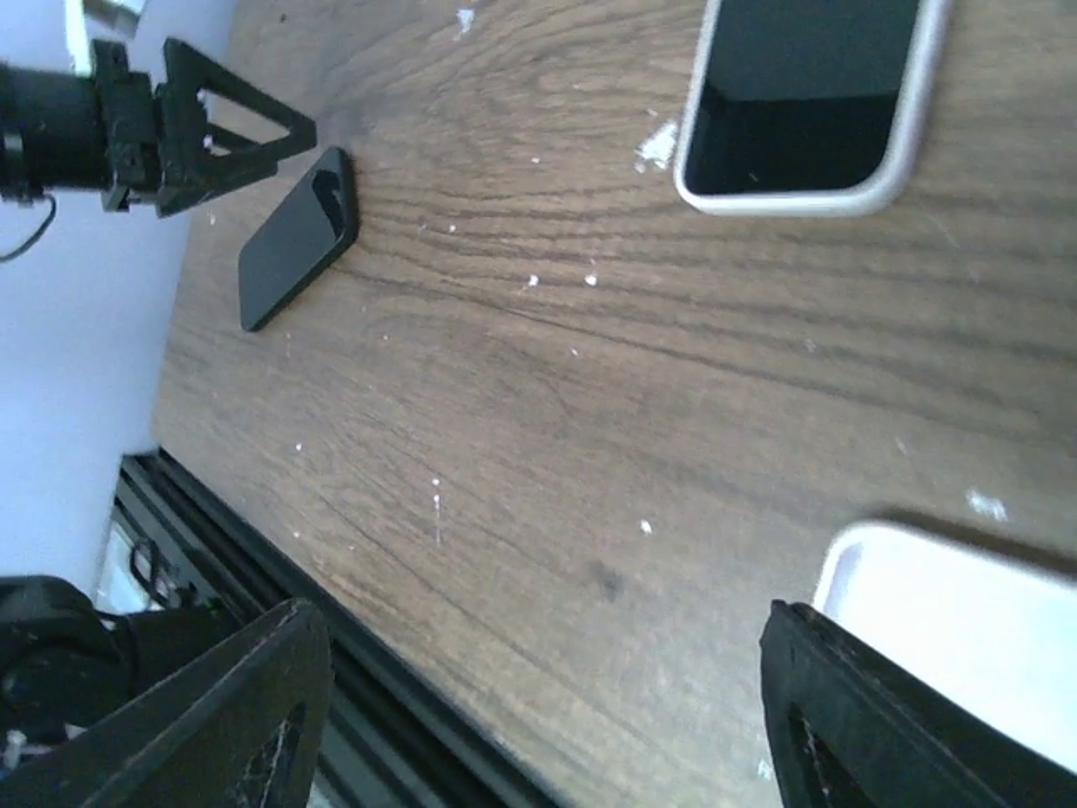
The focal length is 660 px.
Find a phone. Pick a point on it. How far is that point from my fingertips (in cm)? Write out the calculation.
Where the fingertips would meet: at (546, 641), depth ~ 9.5 cm
Phone: at (810, 93), depth ~ 20.4 cm
Ahead = object depth - fingertip depth = 20.4 - 9.5 = 10.9 cm
Right of the fingertips ~ 8.5 cm
Down from the fingertips ~ -13.2 cm
Distance = sqrt(ahead**2 + right**2 + down**2) = sqrt(10.9**2 + 8.5**2 + (-13.2)**2) = 19.1 cm
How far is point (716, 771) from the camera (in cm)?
21.5
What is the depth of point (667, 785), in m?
0.226
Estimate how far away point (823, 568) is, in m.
0.199
